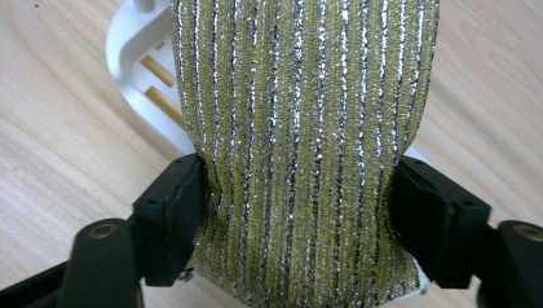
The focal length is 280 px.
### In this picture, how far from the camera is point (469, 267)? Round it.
7 centimeters

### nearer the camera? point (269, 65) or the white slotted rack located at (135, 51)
point (269, 65)

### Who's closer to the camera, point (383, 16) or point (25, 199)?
point (383, 16)

